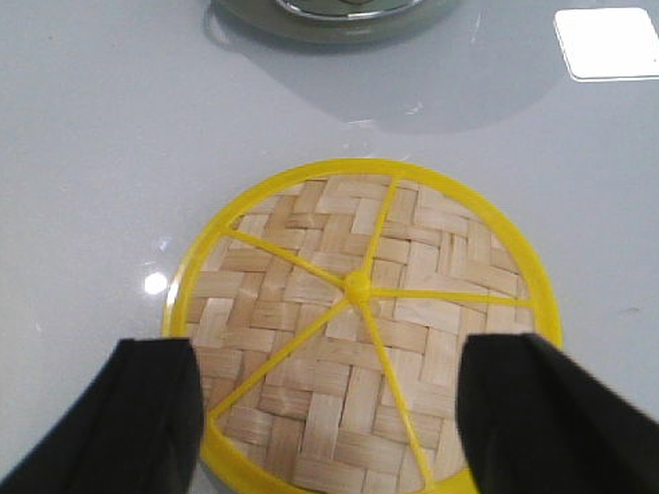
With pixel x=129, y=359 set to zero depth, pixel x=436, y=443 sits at 23 cm.
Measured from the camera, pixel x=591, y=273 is 41 cm away.
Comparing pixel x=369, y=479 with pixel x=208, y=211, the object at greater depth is pixel x=208, y=211.
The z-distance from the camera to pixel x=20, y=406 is 37 cm.
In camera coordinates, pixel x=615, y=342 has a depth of 38 cm.
